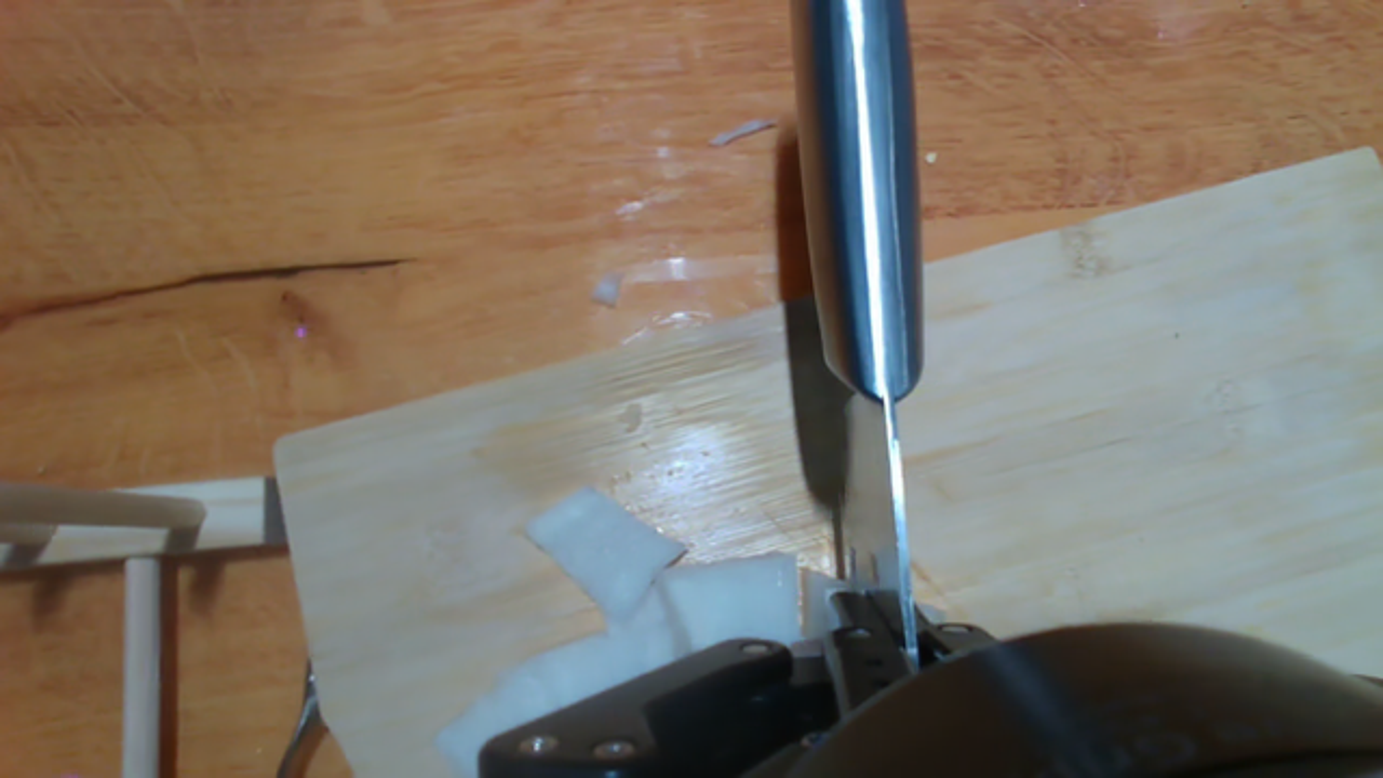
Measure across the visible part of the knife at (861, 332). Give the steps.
Real span ≈ 1.8 cm
Opposite edges: (822, 334), (921, 329)
Span in the image = √((921 - 822)² + (334 - 329)²) = 99 px
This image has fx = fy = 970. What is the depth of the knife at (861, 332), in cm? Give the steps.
Depth = focal length × real span / span in the image = 970 × 1.8 / 99 = 17.6 cm
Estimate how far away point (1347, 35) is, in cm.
31.1
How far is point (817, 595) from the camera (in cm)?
27.1
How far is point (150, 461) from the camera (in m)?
0.297
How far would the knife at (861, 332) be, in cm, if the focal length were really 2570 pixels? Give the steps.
Depth = focal length × real span / span in the image = 2570 × 1.8 / 99 = 46.7 cm
